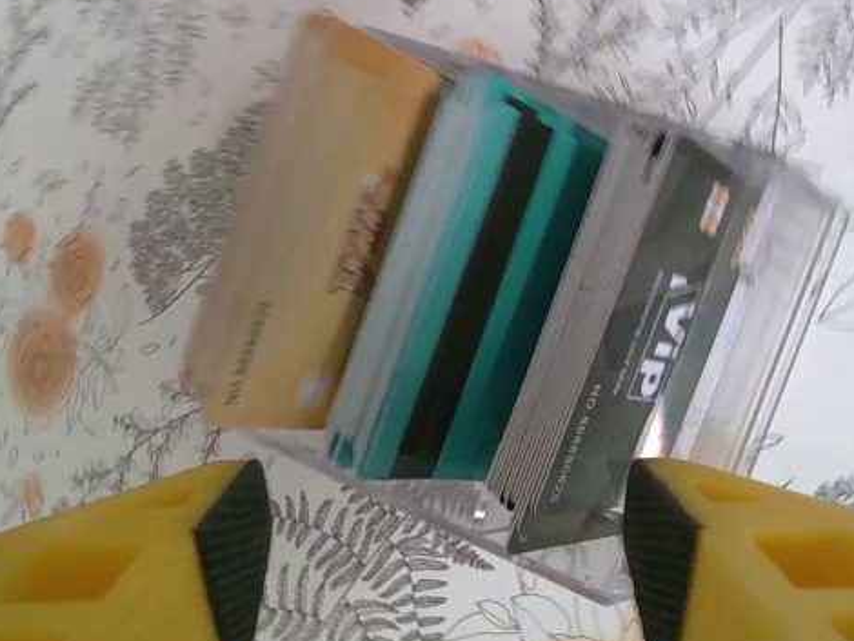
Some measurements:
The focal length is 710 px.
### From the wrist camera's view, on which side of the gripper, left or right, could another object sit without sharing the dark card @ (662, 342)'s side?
left

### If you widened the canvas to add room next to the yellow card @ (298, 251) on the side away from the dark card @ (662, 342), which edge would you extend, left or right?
left

